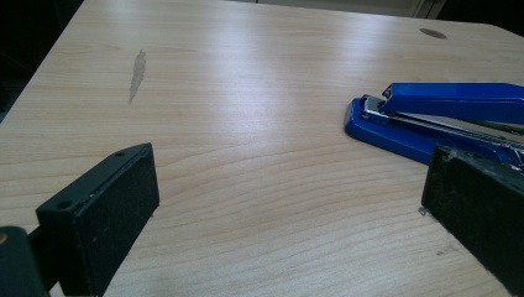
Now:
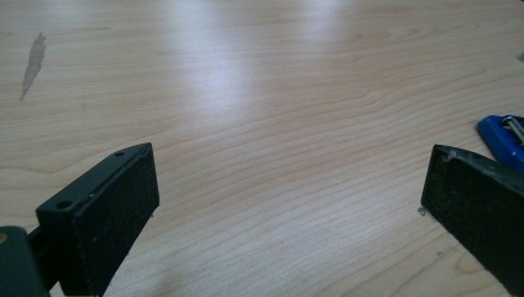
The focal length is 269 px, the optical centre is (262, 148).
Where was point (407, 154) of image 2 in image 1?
hidden
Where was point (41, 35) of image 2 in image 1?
[142, 51]
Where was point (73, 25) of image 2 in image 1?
[166, 45]
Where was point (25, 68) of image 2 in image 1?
[131, 77]
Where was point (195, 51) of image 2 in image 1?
[270, 77]
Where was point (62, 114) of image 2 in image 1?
[162, 118]
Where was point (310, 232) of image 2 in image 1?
[388, 253]
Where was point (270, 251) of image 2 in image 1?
[352, 265]
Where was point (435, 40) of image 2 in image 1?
hidden
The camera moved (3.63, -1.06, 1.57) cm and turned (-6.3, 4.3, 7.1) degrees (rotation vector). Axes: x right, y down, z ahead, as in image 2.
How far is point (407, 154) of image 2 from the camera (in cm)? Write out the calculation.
Same point in image 1: hidden, so can't triangulate
Estimated depth ≈ 17.9 cm
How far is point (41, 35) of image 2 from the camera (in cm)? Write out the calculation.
Same point in image 1: (142, 51)
Lens distortion: small
Without the rotation = (142, 51) rotated by (6.3, -4.3, -7.1) degrees = (97, 30)
Disparity in x = 97 - 41 = 56 px
Pixels from centre = 97 - 262 = -165 px
Depth = (focal length * move right - pixels from centre * move ahead) / disparity = (269 * 3.63 - (-165) * 1.57) / 56 = (976.47 - (-259.05)) / 56 = 1235.52 / 56 = 22.1 cm
